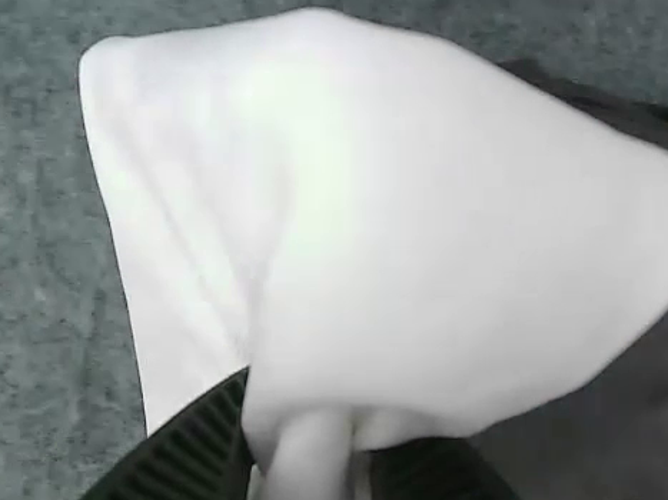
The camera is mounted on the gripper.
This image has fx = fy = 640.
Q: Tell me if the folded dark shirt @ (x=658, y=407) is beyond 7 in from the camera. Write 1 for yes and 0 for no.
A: 1
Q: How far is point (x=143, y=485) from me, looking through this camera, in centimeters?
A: I'd estimate 9.3 cm.
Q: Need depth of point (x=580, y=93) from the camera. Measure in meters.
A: About 0.251 m from the camera.
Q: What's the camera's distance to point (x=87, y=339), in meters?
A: About 0.274 m.
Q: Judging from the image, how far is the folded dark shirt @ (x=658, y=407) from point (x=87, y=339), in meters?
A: About 0.236 m.
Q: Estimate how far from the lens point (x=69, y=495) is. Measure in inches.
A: 10.8 in from the camera.
